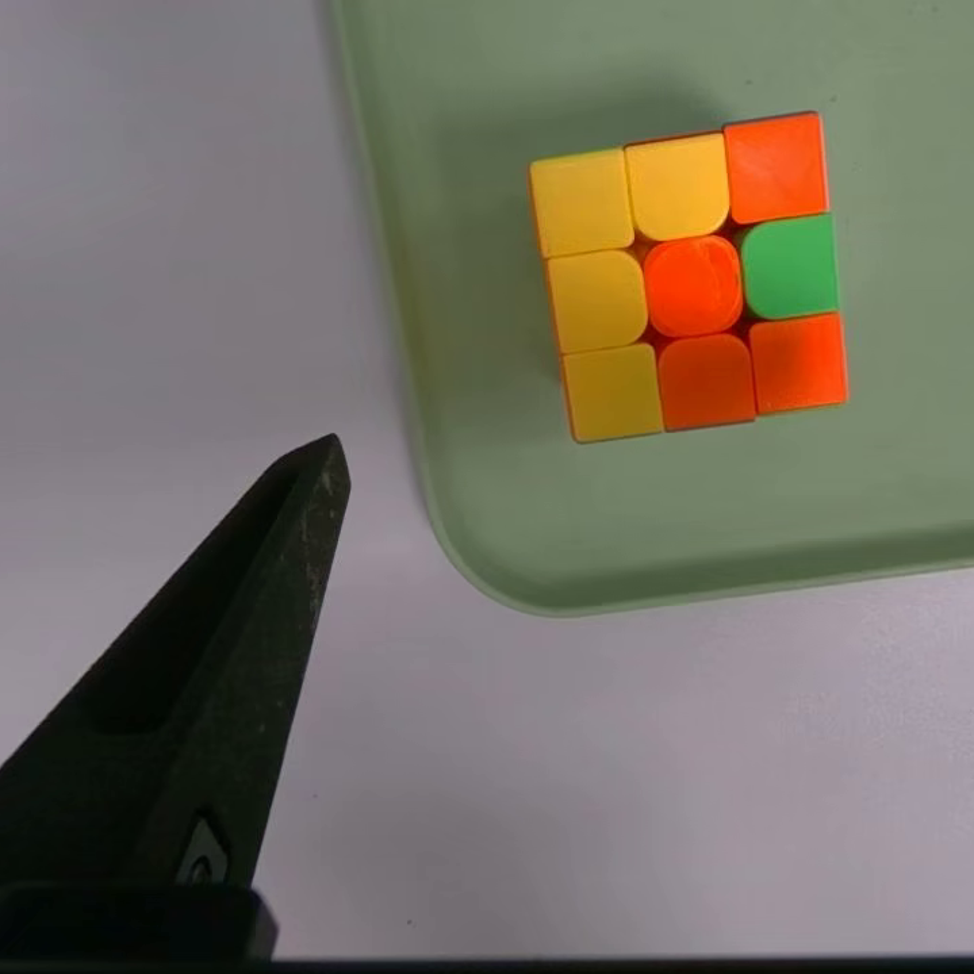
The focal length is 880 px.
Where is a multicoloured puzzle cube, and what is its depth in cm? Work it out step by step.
Position in the image: (693, 276)
Opposite edges: (672, 139), (721, 424)
Size in pixels = sqrt((721 - 672)**2 + (424 - 139)**2) = 289 px
True size ~ 5.5 cm
Distance = focal length * true size / size in pixels = 880 * 5.5 / 289 = 16.7 cm
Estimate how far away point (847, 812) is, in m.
0.260
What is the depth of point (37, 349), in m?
0.231
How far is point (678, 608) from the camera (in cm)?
24.6
